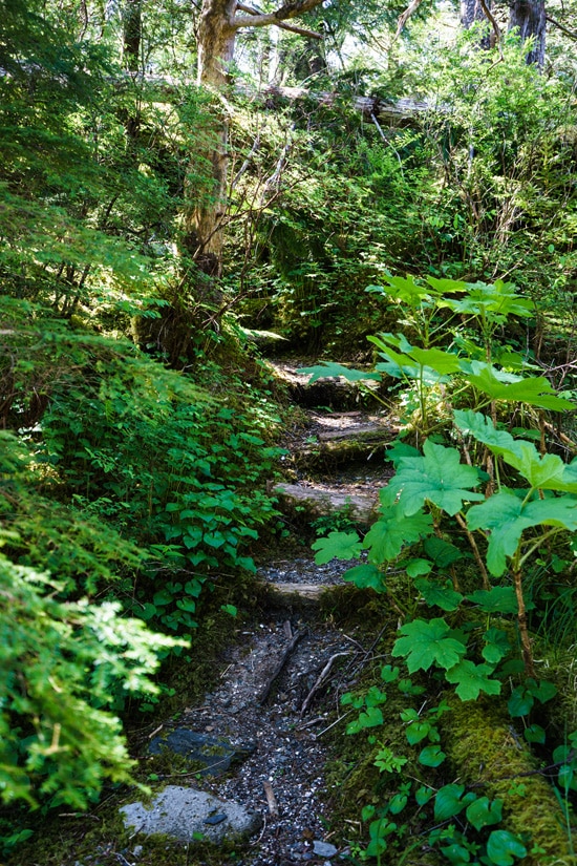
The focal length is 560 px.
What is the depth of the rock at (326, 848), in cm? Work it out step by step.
Endpoints: (312, 844), (337, 851)
Actual span ≈ 9.8 cm
Span in the image = √((337 − 312)² + (851 − 844)²) = 26 px
Distance = focal length × actual span ÷ span in the image = 560 × 9.8 ÷ 26 = 211.1 cm
